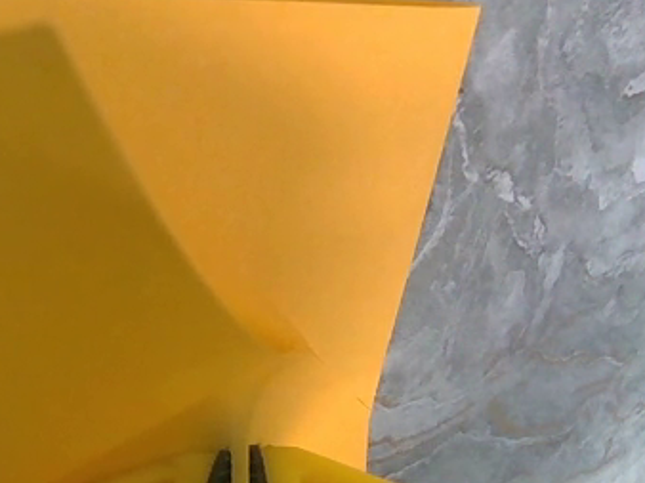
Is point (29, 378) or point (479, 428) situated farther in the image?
point (479, 428)

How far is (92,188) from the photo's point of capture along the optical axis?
0.06 meters

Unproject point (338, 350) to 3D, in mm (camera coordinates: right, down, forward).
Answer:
(2, 14, 100)

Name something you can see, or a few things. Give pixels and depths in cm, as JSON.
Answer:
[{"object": "paper", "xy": [79, 224], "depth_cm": 6.3}]

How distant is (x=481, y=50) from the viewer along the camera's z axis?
0.10 meters

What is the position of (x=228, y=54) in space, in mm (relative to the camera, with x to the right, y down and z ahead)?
(-9, -17, 67)

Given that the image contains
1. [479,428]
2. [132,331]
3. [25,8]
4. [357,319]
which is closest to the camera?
[25,8]

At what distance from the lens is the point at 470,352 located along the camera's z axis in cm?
13.1

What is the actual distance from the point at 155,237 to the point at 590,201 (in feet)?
0.32

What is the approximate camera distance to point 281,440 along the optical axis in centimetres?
9.9

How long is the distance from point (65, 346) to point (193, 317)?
0.01 m

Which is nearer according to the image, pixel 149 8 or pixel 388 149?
pixel 149 8

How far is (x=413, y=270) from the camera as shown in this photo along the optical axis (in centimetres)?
10.8

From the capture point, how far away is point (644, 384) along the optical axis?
0.709 feet

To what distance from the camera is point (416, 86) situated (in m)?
0.09

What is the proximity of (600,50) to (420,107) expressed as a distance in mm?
46

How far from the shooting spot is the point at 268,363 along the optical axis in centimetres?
9.0
